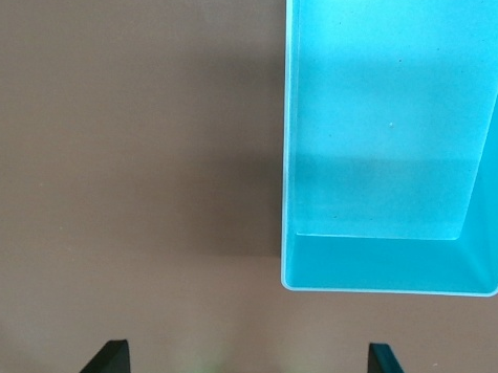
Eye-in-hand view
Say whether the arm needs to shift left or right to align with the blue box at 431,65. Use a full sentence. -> Relative to the gripper, the blue box at 431,65 is on the right.
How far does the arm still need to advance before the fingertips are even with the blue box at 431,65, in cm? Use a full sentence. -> Looking down the gripper's axis, the fingertips are behind the blue box at 431,65 by 28.8 cm.
